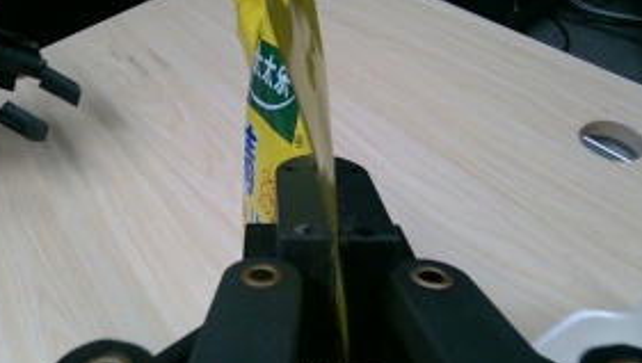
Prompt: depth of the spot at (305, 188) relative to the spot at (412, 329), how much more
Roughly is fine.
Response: approximately 0.03 m

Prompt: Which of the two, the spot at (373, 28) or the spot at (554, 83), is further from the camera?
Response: the spot at (373, 28)

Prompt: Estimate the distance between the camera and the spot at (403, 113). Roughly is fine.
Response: approximately 0.48 m

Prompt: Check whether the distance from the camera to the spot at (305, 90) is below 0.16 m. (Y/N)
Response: Y

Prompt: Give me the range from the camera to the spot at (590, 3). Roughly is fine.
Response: approximately 1.69 m

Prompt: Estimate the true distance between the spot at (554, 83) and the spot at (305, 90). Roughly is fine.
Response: approximately 0.48 m

